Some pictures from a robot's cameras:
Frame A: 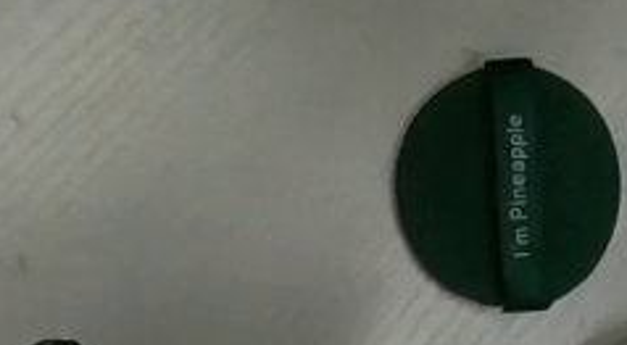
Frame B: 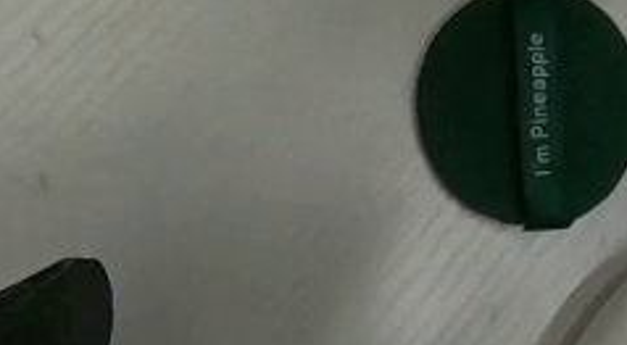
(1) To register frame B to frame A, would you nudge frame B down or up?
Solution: down
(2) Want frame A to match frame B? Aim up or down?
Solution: down
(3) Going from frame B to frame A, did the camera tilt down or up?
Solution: up
